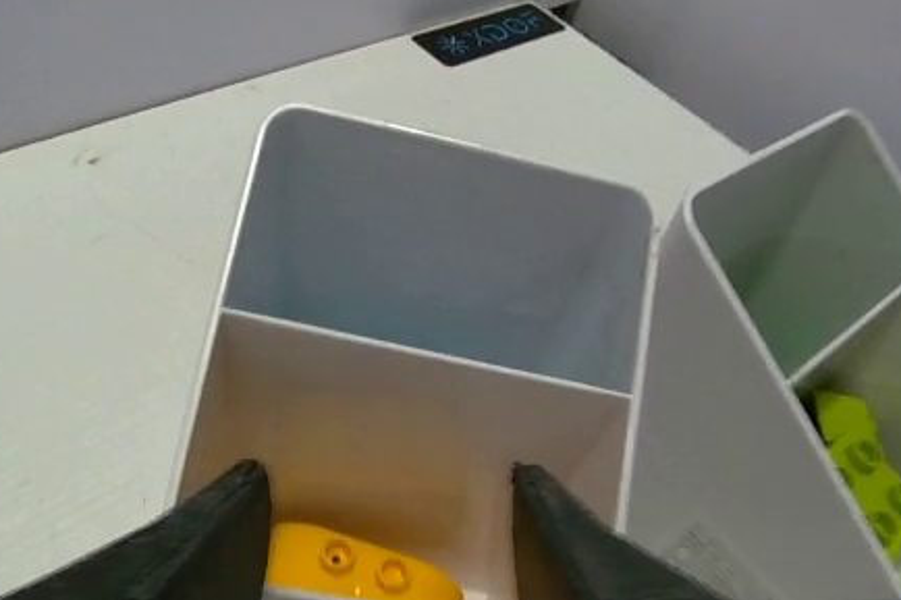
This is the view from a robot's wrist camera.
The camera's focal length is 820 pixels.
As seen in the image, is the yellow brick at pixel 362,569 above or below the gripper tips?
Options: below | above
below
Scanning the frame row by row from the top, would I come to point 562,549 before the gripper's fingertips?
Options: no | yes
no
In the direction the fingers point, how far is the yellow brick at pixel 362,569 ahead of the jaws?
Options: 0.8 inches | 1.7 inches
0.8 inches
